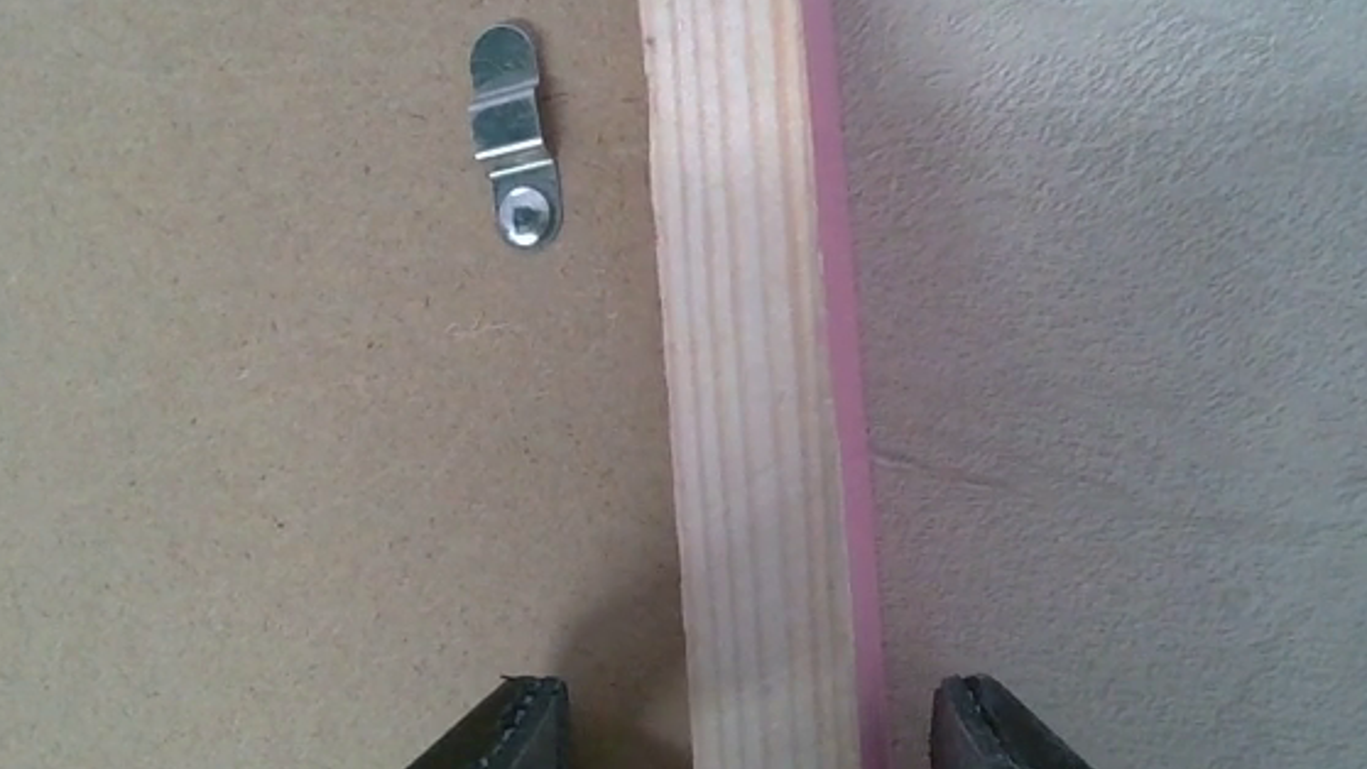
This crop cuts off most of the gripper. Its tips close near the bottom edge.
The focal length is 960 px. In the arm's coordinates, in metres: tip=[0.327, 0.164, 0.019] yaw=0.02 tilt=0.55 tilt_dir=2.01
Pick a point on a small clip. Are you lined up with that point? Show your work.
Small clip: at (518, 133)
Spot straight below the gripper: (751, 735)
Error right in the image ~ -0.029 m
Error up in the image ~ 0.064 m
Image right, in the arm's axes = (cos(yaw), sin(yaw)) = (cos(0.02), sin(0.02)) = (1.000, 0.020)
Image up, in the arm's axes = (-sin(yaw), cos(yaw)) = (-0.020, 1.000)
Move = error right * image right + error up * image up = -0.029 * (1.000, 0.020) + 0.064 * (-0.020, 1.000) = (-0.030, 0.063) m
New position = tip + move = (0.327, 0.164) + (-0.030, 0.063) = (0.297, 0.227) m
Distance to move = sqrt((-0.030)**2 + 0.063**2) = 0.070 m
Lined up (within 0.02 m)? 0.070 >= 0.02, so no
